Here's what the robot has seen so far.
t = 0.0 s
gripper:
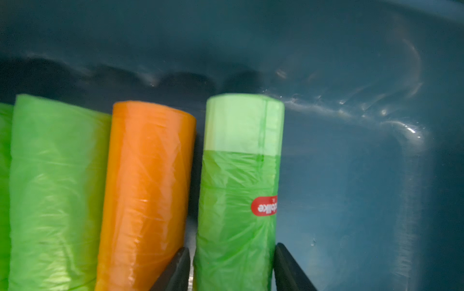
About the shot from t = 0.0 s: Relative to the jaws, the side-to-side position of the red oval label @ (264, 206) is 0.7 inches right.
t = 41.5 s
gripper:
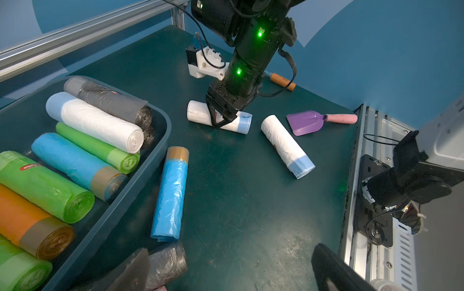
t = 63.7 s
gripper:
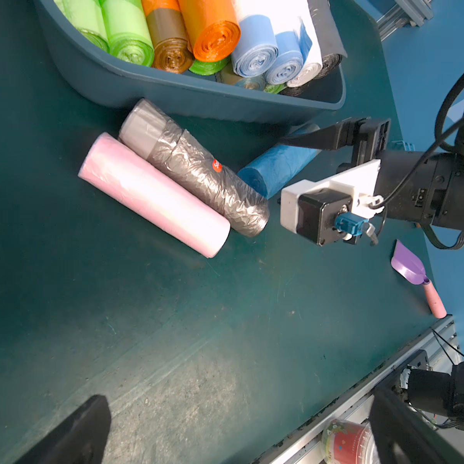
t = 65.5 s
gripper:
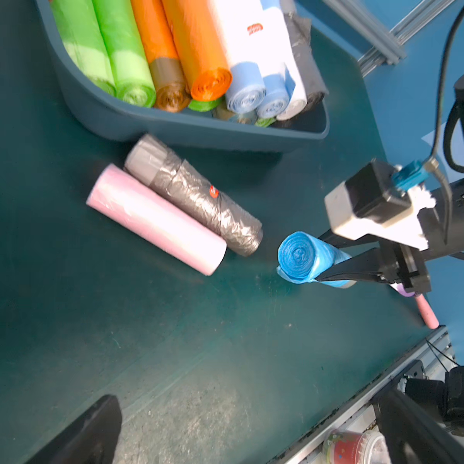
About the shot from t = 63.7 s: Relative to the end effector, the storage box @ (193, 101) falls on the left.
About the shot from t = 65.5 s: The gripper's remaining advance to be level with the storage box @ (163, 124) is 7.5 inches.
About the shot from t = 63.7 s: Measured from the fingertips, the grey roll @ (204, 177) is 7.1 inches away.
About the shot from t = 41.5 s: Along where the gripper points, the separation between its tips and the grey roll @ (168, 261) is 2.7 inches.
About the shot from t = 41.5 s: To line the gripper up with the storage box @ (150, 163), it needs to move 4.7 inches left.
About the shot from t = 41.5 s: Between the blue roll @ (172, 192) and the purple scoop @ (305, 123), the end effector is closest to the blue roll.
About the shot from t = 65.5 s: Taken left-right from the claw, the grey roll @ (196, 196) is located 2.0 inches left.
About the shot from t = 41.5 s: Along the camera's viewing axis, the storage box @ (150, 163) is 9.8 inches out.
